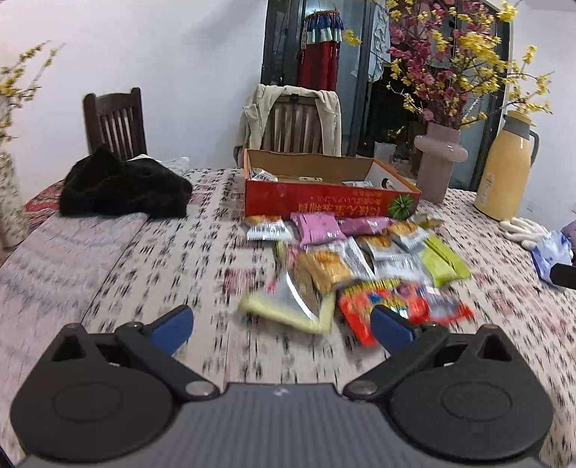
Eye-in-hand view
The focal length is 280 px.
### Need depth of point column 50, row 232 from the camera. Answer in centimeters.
32.2 centimeters

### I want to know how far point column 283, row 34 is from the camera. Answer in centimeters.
159.0 centimeters

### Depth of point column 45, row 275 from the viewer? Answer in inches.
9.9 inches

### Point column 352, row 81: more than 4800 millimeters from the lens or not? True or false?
false

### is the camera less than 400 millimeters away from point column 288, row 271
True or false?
true

